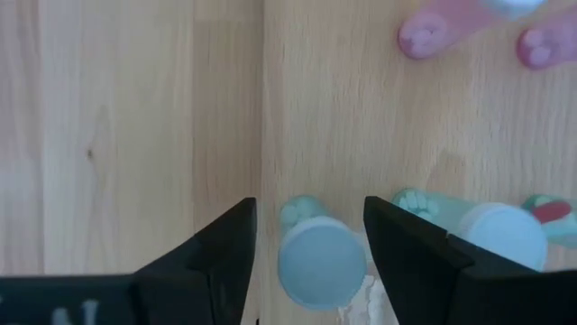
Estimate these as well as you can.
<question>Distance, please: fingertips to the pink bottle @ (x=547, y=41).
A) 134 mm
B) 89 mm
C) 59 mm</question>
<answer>A) 134 mm</answer>
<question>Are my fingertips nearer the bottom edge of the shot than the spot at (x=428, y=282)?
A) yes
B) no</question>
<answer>B) no</answer>
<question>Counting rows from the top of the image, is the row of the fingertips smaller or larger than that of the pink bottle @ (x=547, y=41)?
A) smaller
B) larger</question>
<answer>B) larger</answer>
